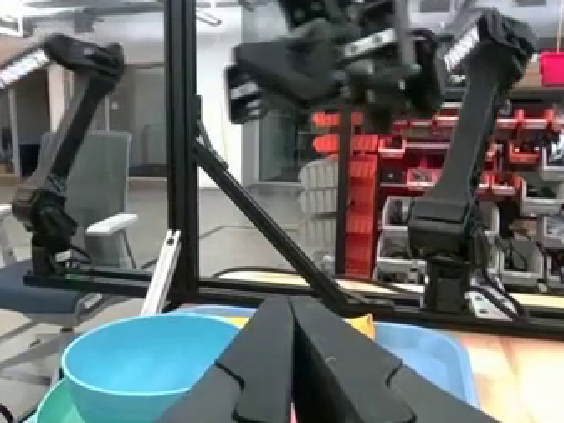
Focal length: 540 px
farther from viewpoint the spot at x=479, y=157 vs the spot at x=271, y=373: The spot at x=479, y=157.
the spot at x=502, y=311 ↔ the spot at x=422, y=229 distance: 14.3cm.
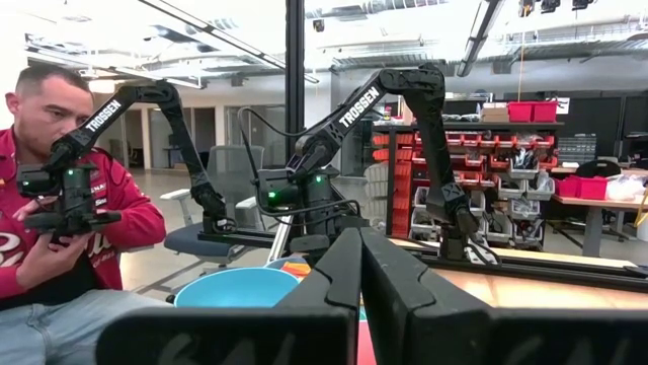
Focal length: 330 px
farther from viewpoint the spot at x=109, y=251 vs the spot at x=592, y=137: The spot at x=592, y=137.
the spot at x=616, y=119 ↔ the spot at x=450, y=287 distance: 479.1cm.
